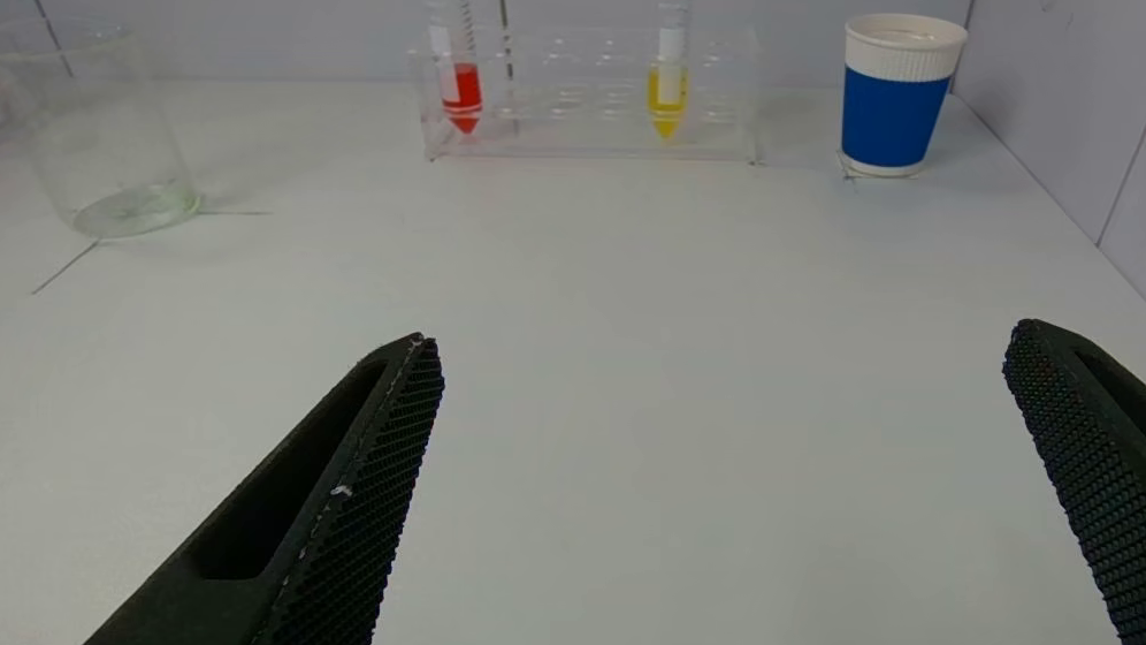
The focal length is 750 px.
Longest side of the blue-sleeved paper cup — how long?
Approx. 10.7 centimetres
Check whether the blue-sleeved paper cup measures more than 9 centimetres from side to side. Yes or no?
No
